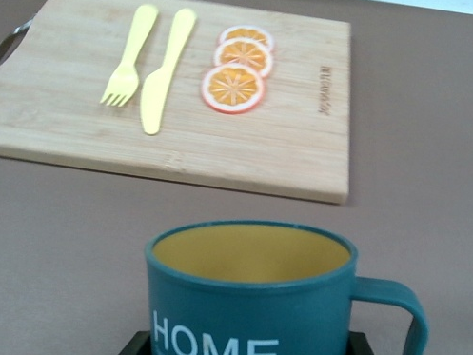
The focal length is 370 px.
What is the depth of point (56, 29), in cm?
36.8
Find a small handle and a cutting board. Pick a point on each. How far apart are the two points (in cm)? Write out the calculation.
Small handle: pixel (372, 290), depth ~ 13.1 cm
Cutting board: pixel (36, 110), depth ~ 31.3 cm
Difference across the image ~ 26.5 cm
Depth difference = 31.3 - 13.1 = 18.2 cm
Straight-line distance = sqrt(difference across the image**2 + depth difference**2) = sqrt(26.5**2 + 18.2**2) = 32.1 cm
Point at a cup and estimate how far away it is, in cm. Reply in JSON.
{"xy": [252, 296], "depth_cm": 10.1}
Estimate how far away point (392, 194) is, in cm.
32.0
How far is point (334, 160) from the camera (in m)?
0.314
